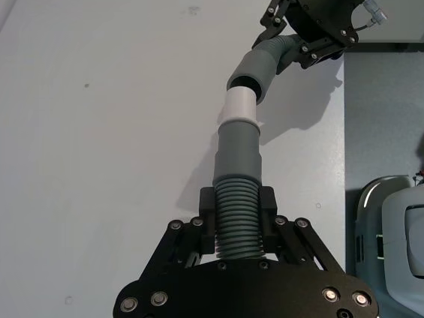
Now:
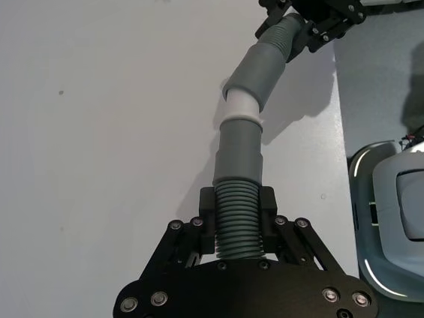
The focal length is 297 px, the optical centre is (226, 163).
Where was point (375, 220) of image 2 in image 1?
[381, 254]
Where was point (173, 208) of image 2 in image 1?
[173, 200]
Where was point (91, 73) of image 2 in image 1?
[117, 70]
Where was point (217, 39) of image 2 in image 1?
[234, 51]
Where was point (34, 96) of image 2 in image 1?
[63, 85]
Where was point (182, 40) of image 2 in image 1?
[203, 48]
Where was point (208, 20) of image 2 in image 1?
[228, 33]
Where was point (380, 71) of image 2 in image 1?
[399, 106]
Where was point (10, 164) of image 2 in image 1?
[32, 143]
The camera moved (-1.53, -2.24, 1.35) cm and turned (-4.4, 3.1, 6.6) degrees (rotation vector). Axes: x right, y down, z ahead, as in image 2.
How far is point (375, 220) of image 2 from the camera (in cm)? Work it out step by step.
Match in image 1: (381, 254)
Lens distortion: small
With the camera's turn undone = (381, 254) rotated by (4.4, -3.1, -6.6) degrees = (366, 211)
Parallax in x = 366 − 375 = -9 px, too small to triangulate
Depth ≈ 76.7 cm
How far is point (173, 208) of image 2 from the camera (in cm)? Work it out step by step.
Match in image 1: (173, 200)
Lens distortion: small
With the camera's turn undone = (173, 200) rotated by (4.4, -3.1, -6.6) degrees = (160, 184)
Parallax in y = 184 − 208 = -24 px
Pixels from centre = 184 − 163 = 21 px
Depth = (focal length × move down − pixels from centre × move ahead) / parallax = (297 × (-2.24) − 21 × 1.35) / (-24) = (-665.28 − 28.35) / (-24) = -693.63 / (-24) = 28.9 cm
